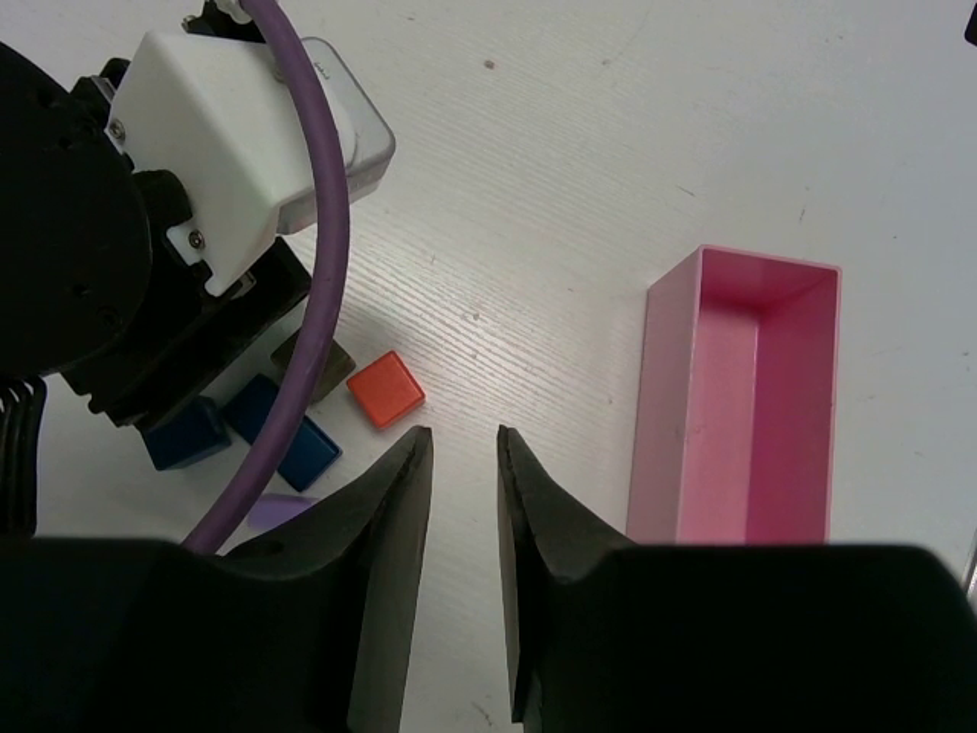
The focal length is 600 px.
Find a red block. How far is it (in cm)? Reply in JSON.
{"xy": [385, 388], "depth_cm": 30.3}
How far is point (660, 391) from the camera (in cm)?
31.3
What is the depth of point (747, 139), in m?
0.375
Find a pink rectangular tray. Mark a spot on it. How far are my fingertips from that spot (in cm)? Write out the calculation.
Where the fingertips would meet: at (463, 442), depth: about 14.9 cm
Pink rectangular tray: at (741, 397), depth: about 35.0 cm
Ahead = object depth - fingertip depth = 35.0 - 14.9 = 20.1 cm
Right of the fingertips: about 15.4 cm
Down from the fingertips: about -0.3 cm
Distance = sqrt(ahead^2 + right^2 + down^2) = sqrt(20.1^2 + 15.4^2 + (-0.3)^2) = 25.3 cm
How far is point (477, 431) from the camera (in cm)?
33.4
